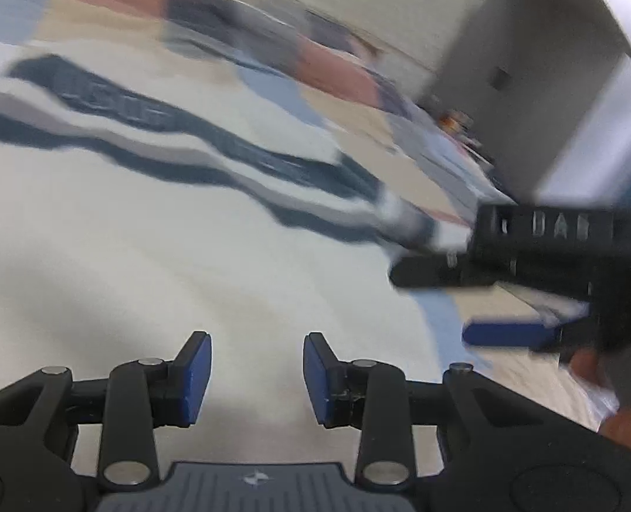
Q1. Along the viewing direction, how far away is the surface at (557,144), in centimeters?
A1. 154.9

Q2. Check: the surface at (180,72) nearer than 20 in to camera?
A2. nope

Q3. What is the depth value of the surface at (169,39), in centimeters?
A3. 77.2

